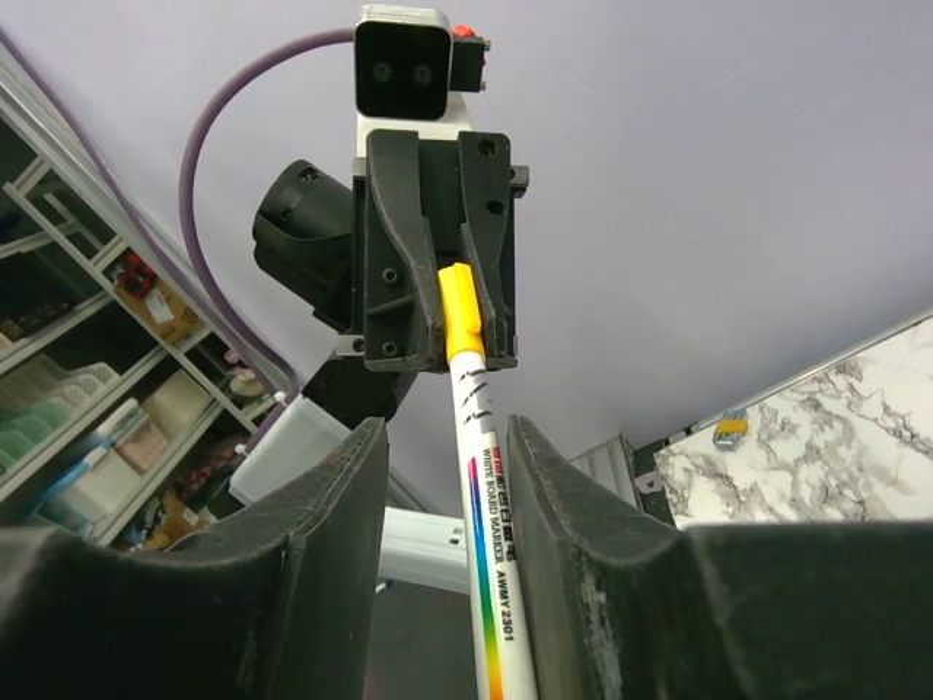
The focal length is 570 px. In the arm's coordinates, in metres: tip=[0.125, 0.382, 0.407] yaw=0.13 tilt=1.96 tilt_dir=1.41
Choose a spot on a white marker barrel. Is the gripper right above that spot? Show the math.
White marker barrel: at (486, 540)
Where the gripper would land: below the picture
Offset right in the picture ≈ 0.003 m
Offset up in the picture ≈ -0.036 m (measured in the arm's xy plane; from this camera angle, the point appears above the landing spot)
Picture right, in the arm's axes = (cos(yaw), sin(yaw)) = (cos(0.13), sin(0.13)) = (0.992, 0.130)
Picture up, in the arm's axes = (-sin(yaw), cos(yaw)) = (-0.130, 0.992)
Move = offset right × picture right + offset up × picture up = 0.003 × (0.992, 0.130) + (-0.036) × (-0.130, 0.992) = (0.008, -0.035) m
Goal = tip + move = (0.125, 0.382) + (0.008, -0.035) = (0.133, 0.347) m
Length of the move = √(0.008² + (-0.035)²) = 0.036 m
Lined up (within 0.02 m)? 0.036 ≥ 0.02, so no
